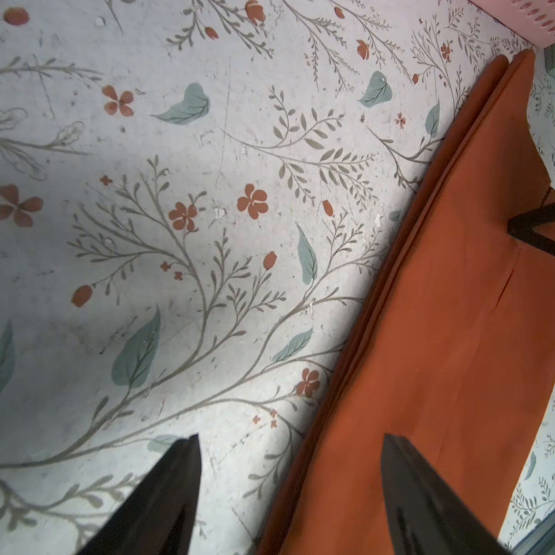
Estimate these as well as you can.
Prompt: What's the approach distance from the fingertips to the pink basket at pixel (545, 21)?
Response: 308 millimeters

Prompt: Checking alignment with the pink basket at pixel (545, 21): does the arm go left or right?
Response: right

